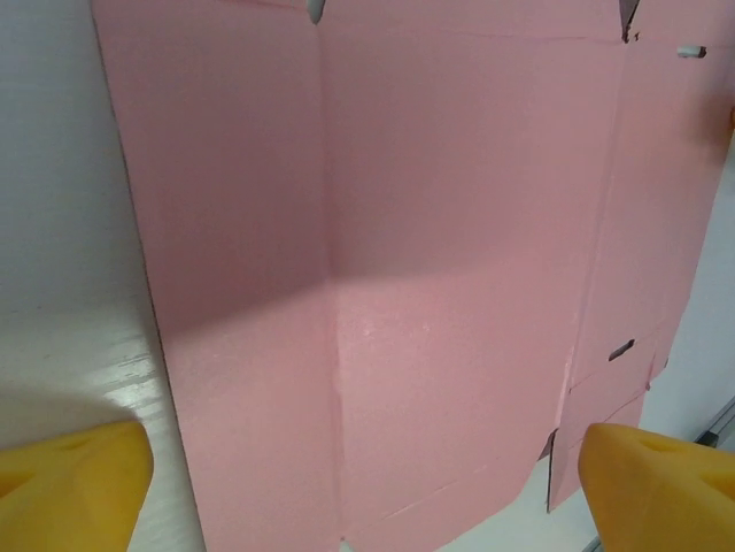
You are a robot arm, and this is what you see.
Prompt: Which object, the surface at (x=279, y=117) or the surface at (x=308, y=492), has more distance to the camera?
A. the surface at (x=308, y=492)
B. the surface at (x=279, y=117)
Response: A

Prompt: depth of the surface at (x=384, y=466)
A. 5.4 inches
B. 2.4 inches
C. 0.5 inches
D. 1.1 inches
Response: A

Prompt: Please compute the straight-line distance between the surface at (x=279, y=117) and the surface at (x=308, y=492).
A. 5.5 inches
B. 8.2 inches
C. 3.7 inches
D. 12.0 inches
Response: C

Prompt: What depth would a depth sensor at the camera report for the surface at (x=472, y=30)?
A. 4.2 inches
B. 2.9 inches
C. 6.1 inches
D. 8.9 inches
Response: A

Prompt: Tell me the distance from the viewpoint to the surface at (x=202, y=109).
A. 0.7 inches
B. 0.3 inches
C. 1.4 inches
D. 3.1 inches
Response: D

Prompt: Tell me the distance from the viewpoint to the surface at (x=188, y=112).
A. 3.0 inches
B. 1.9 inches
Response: A

